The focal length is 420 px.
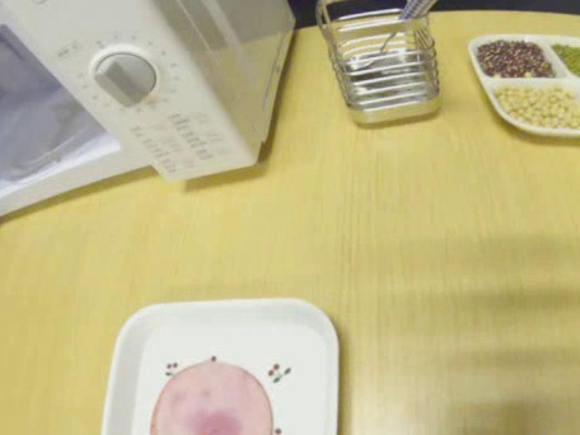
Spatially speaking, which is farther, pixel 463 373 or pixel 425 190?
pixel 425 190

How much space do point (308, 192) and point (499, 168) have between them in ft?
0.447

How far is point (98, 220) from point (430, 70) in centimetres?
32.4

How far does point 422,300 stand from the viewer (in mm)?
217

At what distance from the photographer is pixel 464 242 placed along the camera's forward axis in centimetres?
23.1

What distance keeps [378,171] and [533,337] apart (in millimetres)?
165

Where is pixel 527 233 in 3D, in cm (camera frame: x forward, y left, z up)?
(22.0, -14.4, -0.5)

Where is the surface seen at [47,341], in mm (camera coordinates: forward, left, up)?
(295, 214, -109)

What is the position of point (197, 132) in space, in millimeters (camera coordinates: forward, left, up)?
(274, 63, 68)

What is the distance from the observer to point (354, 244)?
25.4 cm

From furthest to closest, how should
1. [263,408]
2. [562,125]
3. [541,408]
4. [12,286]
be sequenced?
[12,286], [562,125], [263,408], [541,408]

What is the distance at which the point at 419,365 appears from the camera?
0.637ft

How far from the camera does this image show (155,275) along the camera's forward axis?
29.4 centimetres

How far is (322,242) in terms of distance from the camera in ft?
0.864

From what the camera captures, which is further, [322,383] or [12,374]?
[12,374]

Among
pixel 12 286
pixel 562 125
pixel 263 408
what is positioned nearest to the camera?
pixel 263 408

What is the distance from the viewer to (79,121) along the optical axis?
0.392 metres

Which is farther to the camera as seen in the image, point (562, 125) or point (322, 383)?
point (562, 125)

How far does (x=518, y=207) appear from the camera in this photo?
0.233 metres

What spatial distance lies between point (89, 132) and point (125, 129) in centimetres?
14.4

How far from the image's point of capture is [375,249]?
247mm

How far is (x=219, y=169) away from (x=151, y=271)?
101mm

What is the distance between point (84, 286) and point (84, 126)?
19.4 centimetres
